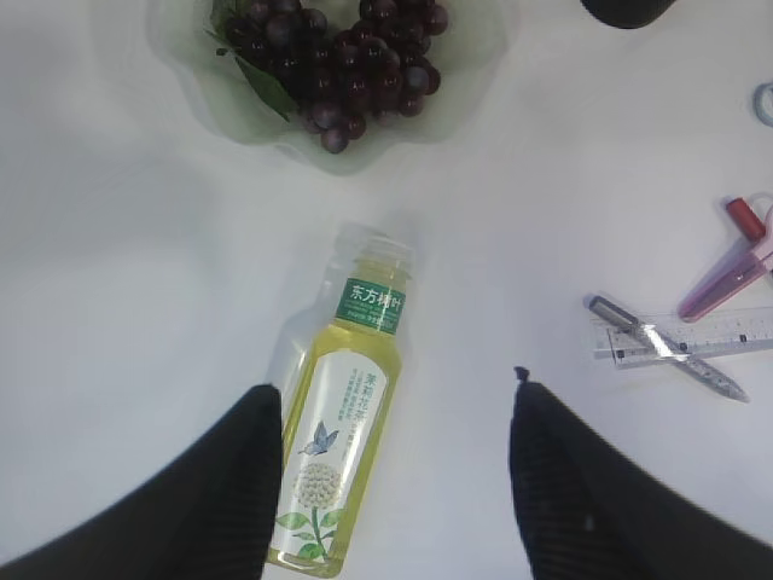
Taking x as the pixel column, increasing rightward, which object would argmax over x return: the scissors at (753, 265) or the bottle at (339, 407)?
Answer: the scissors
With y measured upward from the image's bottom edge, is the y of the scissors greater than the y of the bottle at (339, 407)?
Answer: yes
If this photo were flipped horizontally, left to right, would the scissors be on the right or left side of the bottle at (339, 407)?
Answer: left
After rotating the image 180 degrees, would the bottle at (339, 407) be shown higher than the scissors?
Answer: yes
